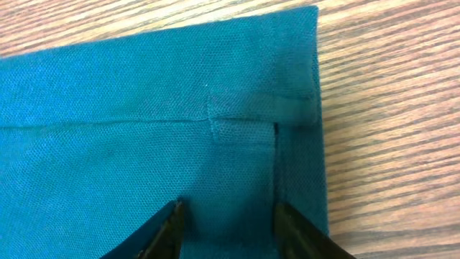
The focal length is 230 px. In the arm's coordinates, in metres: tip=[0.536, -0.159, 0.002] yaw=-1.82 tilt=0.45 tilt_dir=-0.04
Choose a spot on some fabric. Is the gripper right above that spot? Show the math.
Fabric: pixel (154, 118)
Spot straight below the gripper: (227, 212)
Gap right in the picture ≈ -0.033 m
Gap up in the picture ≈ 0.039 m
Picture right, in the arm's axes = (cos(yaw), sin(yaw)) = (cos(-1.82), sin(-1.82)) = (-0.247, -0.969)
Picture up, in the arm's axes = (-sin(yaw), cos(yaw)) = (0.969, -0.247)
Move = gap right × picture right + gap up × picture up = -0.033 × (-0.247, -0.969) + 0.039 × (0.969, -0.247) = (0.046, 0.022) m
New position = tip + move = (0.536, -0.159) + (0.046, 0.022) = (0.582, -0.137) m
Distance to move = √(0.046² + 0.022²) = 0.051 m
Lined up (within 0.02 m)? 0.051 ≥ 0.02, so no
